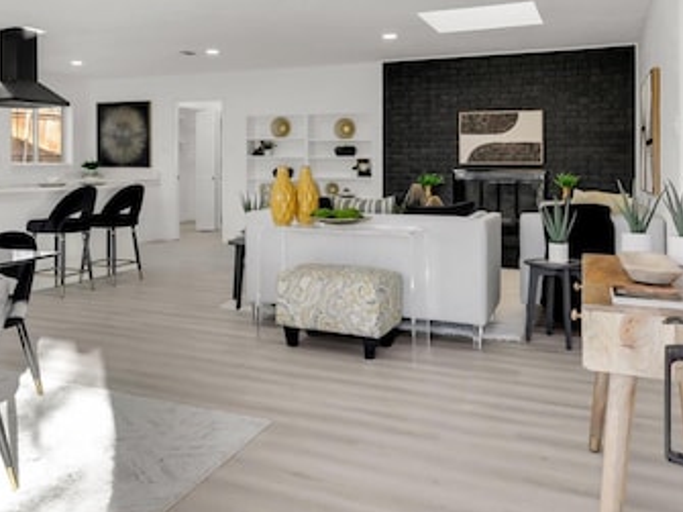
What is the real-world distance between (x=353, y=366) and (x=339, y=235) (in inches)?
39.8

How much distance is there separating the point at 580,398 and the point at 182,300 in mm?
3263

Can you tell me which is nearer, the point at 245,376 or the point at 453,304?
the point at 245,376

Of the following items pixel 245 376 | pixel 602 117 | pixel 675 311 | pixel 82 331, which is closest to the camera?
pixel 675 311

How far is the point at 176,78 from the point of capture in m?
10.1

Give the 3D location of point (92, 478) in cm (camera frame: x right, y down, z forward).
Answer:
(-90, 80, 256)

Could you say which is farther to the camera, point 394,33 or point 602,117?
point 602,117

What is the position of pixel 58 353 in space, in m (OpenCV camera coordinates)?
(-1.68, 0.58, 4.09)

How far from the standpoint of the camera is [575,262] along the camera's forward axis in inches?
185

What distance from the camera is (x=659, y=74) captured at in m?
5.27

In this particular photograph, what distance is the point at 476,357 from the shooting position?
171 inches

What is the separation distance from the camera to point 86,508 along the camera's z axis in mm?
2336

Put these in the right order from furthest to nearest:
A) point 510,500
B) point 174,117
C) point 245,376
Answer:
point 174,117
point 245,376
point 510,500

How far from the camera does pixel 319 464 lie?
9.11 ft

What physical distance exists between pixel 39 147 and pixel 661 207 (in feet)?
26.7

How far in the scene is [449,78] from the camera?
8818 millimetres

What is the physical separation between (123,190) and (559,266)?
13.9 feet

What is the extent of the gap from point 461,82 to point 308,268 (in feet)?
16.7

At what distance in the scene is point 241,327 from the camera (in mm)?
4955

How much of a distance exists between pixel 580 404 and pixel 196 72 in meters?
7.68

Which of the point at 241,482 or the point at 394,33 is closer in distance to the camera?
the point at 241,482

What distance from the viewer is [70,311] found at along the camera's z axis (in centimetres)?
526

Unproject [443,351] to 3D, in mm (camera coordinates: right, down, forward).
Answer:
(591, 559, 4487)
